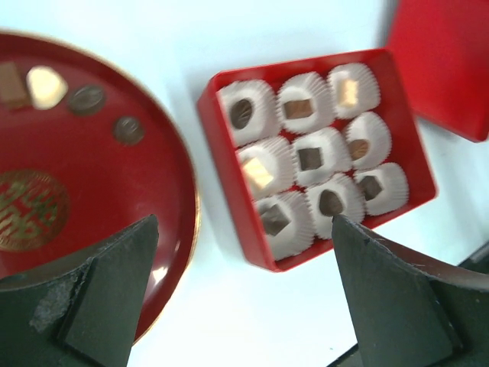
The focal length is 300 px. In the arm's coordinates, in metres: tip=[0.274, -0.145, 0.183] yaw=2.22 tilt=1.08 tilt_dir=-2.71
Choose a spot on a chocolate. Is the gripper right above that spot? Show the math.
Chocolate: at (310, 158)
Going straight down, the gripper lands at: (187, 228)
Gap right in the picture ≈ 0.146 m
Gap up in the picture ≈ 0.082 m
Picture right, in the arm's axes = (cos(yaw), sin(yaw)) = (cos(2.22), sin(2.22)) = (-0.605, 0.797)
Picture up, in the arm's axes = (-sin(yaw), cos(yaw)) = (-0.797, -0.605)
Move = gap right · picture right + gap up · picture up = 0.146 · (-0.605, 0.797) + 0.082 · (-0.797, -0.605) = (-0.154, 0.067) m
Goal = tip + move = (0.274, -0.145) + (-0.154, 0.067) = (0.120, -0.078) m
Length of the move = √((-0.154)² + 0.067²) = 0.168 m
Lined up (within 0.02 m)? 0.168 ≥ 0.02, so no
